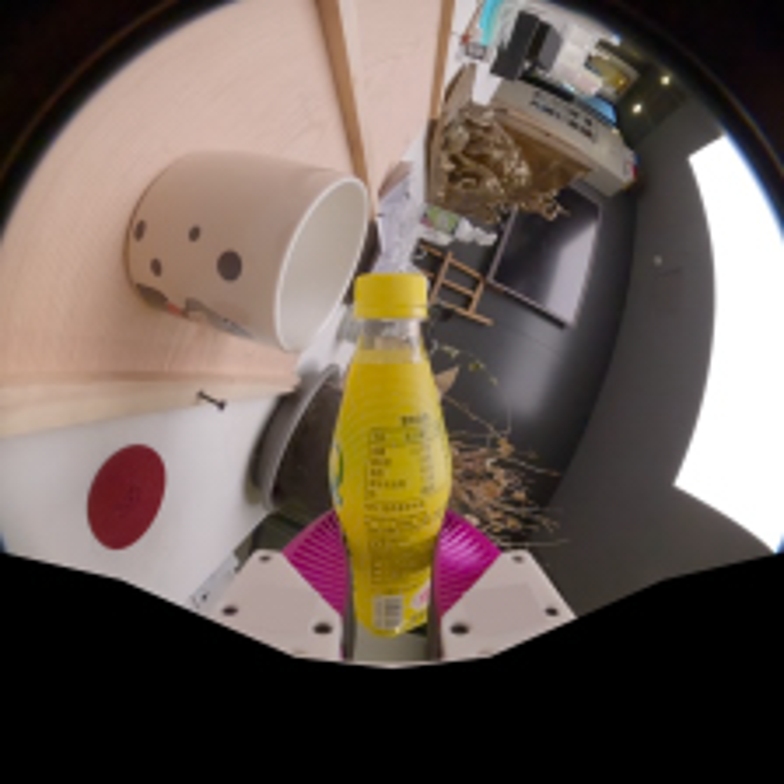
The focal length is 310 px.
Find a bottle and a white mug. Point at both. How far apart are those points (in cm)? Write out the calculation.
Bottle: at (390, 460), depth ≈ 10.3 cm
White mug: at (264, 250), depth ≈ 8.2 cm
Gap in the image plane ≈ 7.8 cm
Depth gap = 10.3 - 8.2 = 2.1 cm
Straight-line distance = √(gap in the image plane² + depth gap²) = √(7.8² + 2.1²) = 8.1 cm
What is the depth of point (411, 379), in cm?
10.5
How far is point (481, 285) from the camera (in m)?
2.415
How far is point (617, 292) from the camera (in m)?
2.397
